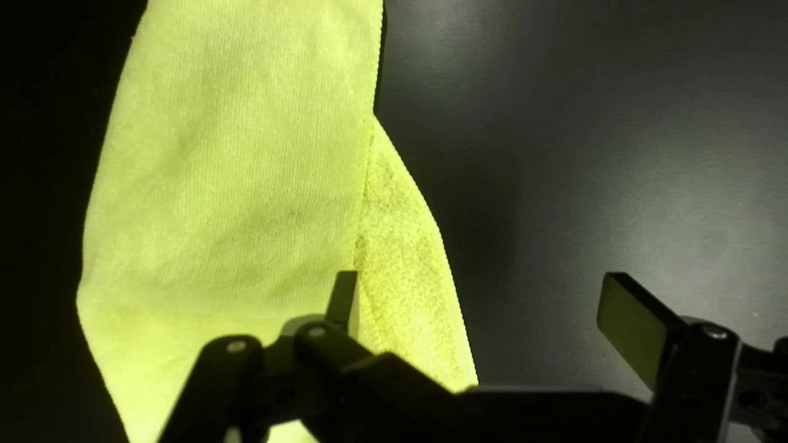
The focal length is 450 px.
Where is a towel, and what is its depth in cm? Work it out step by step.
Location: (255, 197)
Opposite edges: (84, 232), (410, 177)
Size in pixels = √((410 - 84)² + (232 - 177)²) = 331 px
True size ≈ 16.6 cm
Distance from the camera = focal length · true size / size in pixels = 450 · 16.6 / 331 = 22.6 cm
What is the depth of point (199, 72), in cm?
21.8
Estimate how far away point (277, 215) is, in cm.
22.3
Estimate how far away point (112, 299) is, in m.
0.225
